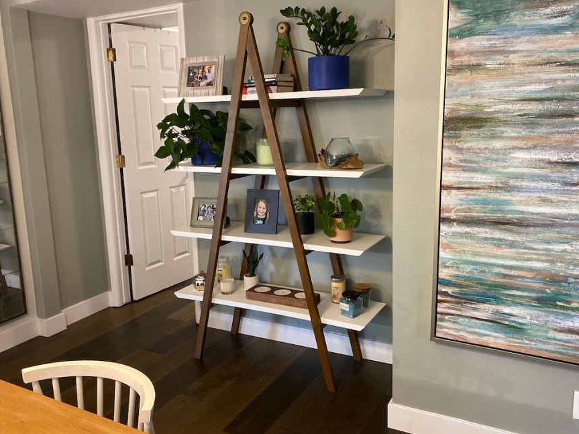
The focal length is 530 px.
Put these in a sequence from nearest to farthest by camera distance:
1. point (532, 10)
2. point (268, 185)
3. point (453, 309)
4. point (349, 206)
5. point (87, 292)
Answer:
point (532, 10)
point (453, 309)
point (349, 206)
point (268, 185)
point (87, 292)

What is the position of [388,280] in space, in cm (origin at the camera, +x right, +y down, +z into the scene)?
(55, 35, 297)

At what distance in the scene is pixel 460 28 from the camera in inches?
76.4

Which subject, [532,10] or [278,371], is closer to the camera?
[532,10]

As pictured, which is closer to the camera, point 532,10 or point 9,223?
point 532,10

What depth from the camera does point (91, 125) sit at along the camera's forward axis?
3.80m

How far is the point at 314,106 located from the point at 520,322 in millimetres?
1578

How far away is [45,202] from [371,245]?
2.16 meters

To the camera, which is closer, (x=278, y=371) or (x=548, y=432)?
(x=548, y=432)

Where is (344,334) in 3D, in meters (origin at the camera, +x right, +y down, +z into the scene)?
(0.32, 0.69, 3.14)

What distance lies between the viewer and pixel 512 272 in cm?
201

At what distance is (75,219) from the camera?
374 cm

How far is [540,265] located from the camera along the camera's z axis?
196 centimetres

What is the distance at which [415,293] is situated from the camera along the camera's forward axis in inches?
88.6

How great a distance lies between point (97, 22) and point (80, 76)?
0.38 meters

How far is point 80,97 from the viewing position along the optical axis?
3.72 metres

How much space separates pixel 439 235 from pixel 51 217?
260 cm

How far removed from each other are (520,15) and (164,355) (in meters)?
2.54

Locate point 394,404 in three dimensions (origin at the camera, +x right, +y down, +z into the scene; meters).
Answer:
(0.47, 0.84, 2.39)

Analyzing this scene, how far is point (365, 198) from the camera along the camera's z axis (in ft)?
9.68

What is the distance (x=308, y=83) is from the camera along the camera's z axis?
2714mm

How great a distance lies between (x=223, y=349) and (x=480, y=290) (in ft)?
5.60

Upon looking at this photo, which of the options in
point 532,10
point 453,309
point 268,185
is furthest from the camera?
point 268,185
